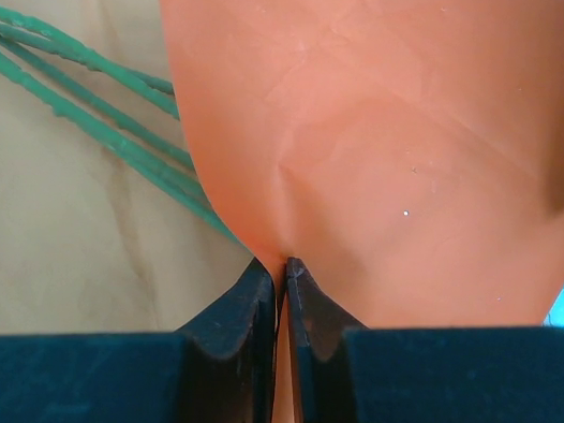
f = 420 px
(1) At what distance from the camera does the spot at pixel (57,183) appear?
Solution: I'd say 16.7cm.
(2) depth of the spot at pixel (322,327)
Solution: About 8.4cm.
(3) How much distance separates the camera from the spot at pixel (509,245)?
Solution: The depth is 16.9cm.
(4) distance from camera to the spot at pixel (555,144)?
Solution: 17.6cm or so.
